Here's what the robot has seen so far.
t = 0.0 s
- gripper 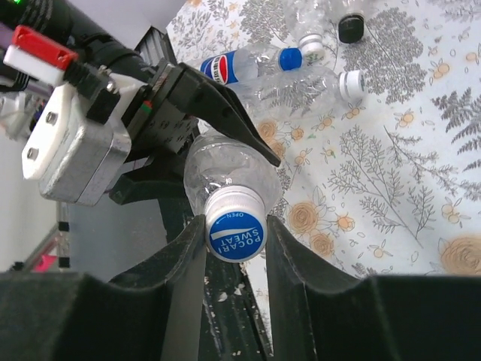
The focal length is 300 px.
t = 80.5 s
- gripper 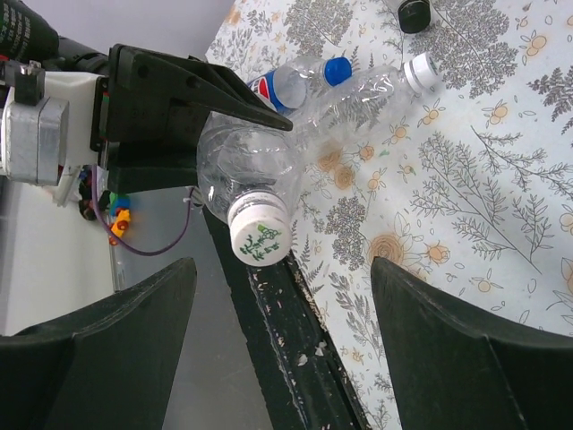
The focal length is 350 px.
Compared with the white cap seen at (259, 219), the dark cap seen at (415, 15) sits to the right in the photo.
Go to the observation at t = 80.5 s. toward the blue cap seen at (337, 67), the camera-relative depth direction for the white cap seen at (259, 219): farther
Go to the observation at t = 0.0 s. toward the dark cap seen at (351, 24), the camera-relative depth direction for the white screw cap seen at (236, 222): farther
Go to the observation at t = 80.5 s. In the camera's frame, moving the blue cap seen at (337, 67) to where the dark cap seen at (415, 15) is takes 6.9cm to the right, 2.9cm up and 5.3cm back.
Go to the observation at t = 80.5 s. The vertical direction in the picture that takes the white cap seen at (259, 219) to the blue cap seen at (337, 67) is up.
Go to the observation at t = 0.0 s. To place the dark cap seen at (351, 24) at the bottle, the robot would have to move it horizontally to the left in the image.
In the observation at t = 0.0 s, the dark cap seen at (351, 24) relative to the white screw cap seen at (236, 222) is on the right.
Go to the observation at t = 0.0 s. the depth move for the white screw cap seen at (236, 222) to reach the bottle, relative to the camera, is farther
